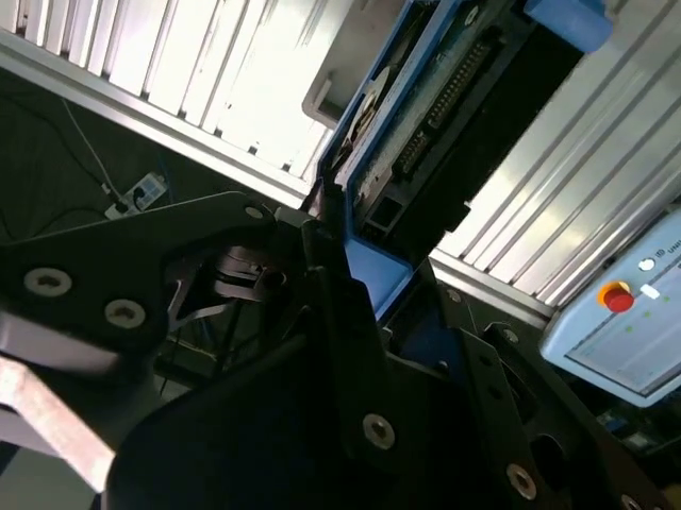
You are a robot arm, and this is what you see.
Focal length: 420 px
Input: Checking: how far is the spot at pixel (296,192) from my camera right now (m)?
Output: 0.480 m
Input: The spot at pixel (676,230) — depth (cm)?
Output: 46.1 cm
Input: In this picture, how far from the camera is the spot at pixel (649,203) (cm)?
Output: 47.8 cm
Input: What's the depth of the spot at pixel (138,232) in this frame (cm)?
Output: 8.3 cm
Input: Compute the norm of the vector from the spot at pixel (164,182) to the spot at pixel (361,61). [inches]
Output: 43.2 in
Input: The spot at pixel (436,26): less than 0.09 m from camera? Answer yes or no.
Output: no
